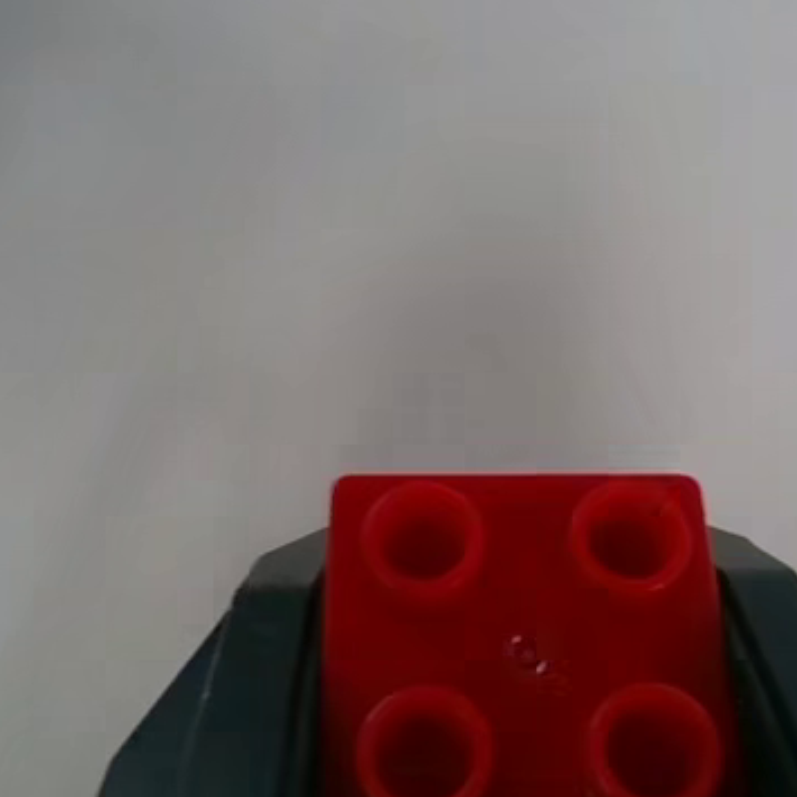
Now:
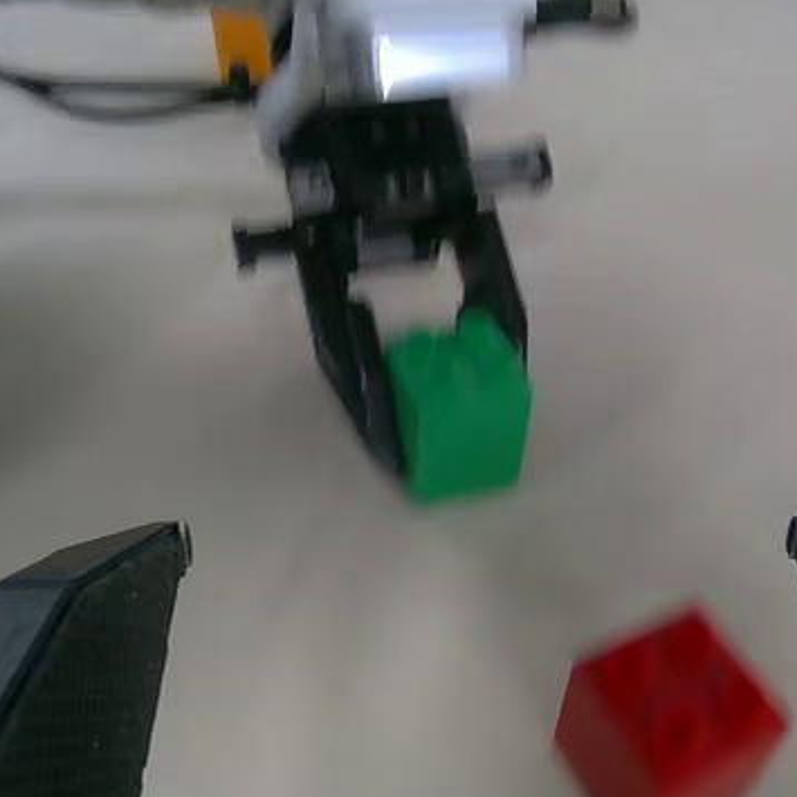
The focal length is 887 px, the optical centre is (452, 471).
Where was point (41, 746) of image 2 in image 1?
on the gripper
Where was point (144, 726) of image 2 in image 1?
on the gripper
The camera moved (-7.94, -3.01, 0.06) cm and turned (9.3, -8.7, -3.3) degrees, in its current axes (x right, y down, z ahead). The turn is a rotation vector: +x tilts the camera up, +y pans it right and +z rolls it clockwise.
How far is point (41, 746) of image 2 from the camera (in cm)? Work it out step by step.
Same point in image 1: it moves with the camera, so can't triangulate
Depth by eye: about 6.5 cm
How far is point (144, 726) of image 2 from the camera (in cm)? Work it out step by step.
Same point in image 1: it moves with the camera, so can't triangulate
Depth by eye: about 8.8 cm
